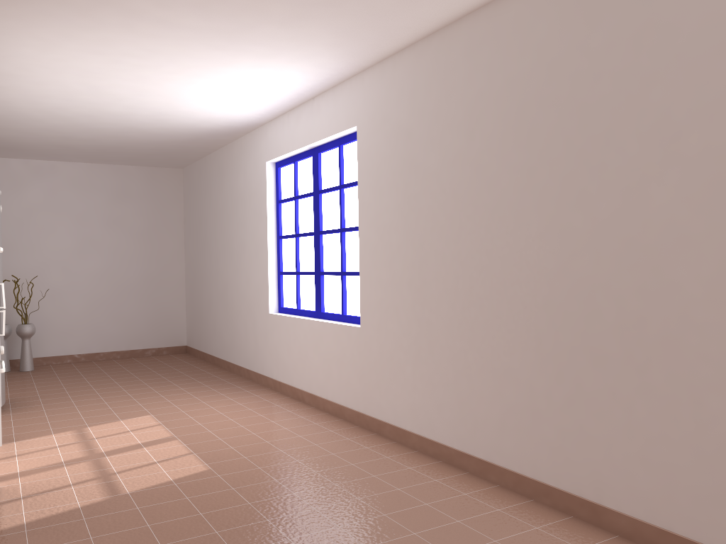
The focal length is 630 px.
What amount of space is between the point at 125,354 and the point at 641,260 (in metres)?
7.09

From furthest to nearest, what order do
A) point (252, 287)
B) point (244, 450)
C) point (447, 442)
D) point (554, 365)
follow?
point (252, 287), point (244, 450), point (447, 442), point (554, 365)

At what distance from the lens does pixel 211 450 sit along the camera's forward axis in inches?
156

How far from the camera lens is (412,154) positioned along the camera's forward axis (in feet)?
12.7

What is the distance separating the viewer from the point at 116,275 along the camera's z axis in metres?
8.09

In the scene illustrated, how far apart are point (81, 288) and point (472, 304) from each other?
6.07 m

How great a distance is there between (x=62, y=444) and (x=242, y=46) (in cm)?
283

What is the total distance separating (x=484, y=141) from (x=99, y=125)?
405 centimetres

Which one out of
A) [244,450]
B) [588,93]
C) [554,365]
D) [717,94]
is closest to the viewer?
[717,94]

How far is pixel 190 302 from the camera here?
27.3 feet

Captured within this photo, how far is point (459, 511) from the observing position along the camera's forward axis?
2.92 metres

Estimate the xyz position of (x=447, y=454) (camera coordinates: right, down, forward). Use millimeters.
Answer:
(488, 1051, 3620)

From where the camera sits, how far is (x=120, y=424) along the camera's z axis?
4666 mm

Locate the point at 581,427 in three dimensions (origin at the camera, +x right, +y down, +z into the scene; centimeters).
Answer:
(97, 69, 280)

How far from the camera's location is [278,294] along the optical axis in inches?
235

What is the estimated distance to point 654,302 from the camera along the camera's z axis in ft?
8.13

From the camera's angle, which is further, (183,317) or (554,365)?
(183,317)

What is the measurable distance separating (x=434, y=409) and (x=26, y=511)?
2.19m

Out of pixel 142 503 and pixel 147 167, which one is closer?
pixel 142 503

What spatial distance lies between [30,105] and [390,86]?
3048mm

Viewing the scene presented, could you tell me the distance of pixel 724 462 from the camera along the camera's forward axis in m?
2.25

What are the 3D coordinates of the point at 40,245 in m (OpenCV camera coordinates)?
(-3.92, -0.32, 7.64)

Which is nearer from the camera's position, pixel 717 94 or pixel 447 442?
pixel 717 94
